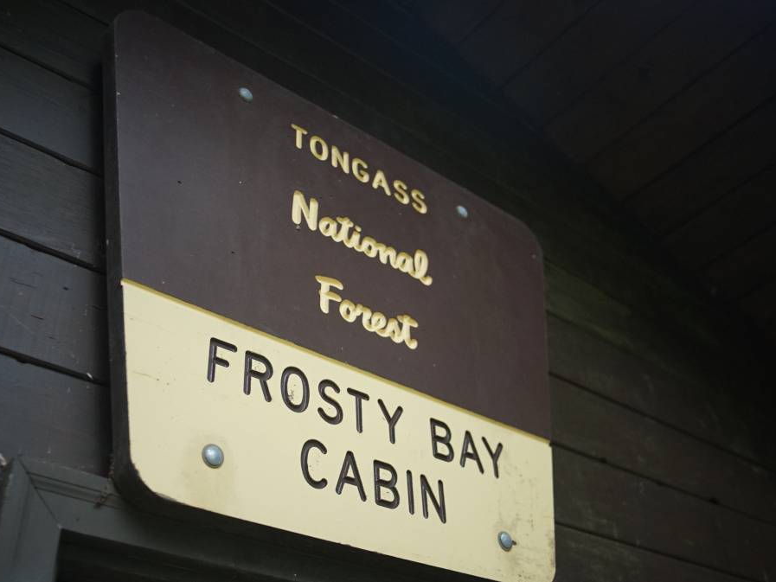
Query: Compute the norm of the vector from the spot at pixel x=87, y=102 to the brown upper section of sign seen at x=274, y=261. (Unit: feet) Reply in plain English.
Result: Best guess: 1 foot.
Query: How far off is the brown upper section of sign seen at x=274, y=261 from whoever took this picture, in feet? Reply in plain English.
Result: 5 feet, roughly.
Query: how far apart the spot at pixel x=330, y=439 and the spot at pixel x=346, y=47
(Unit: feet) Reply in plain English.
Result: The distance is about 2 feet.
